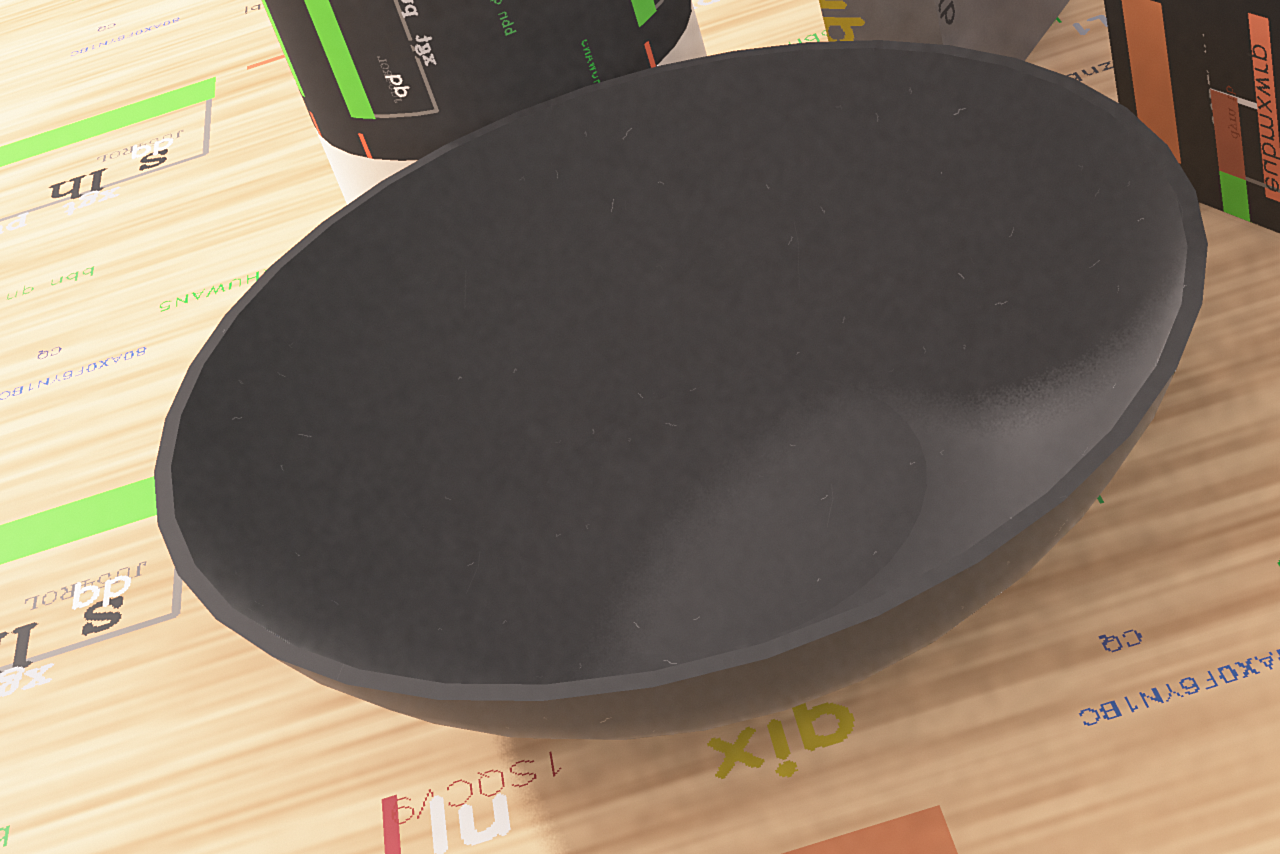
Q: does the camera sit more than 30 cm from the bowl at 686,388
A: No
B: Yes
A: B
Q: does the camera sit more than 30 cm from point 711,34
A: No
B: Yes
A: B
Q: does the camera sit more than 100 cm from point 64,334
A: No
B: Yes
A: A
Q: does the camera sit more than 80 cm from point 371,418
A: Yes
B: No
A: B
Q: does the camera sit more than 20 cm from point 1136,274
A: No
B: Yes
A: B
Q: does the camera sit more than 60 cm from point 861,269
A: No
B: Yes
A: A
Q: If you measured straight from point 330,620 to the bowl at 686,388 with a ruler, what would you get?
A: 4.2 cm
B: 9.2 cm
A: B
Q: quick q: point 330,620 under 20 cm from the cam?
A: Yes
B: No
A: B
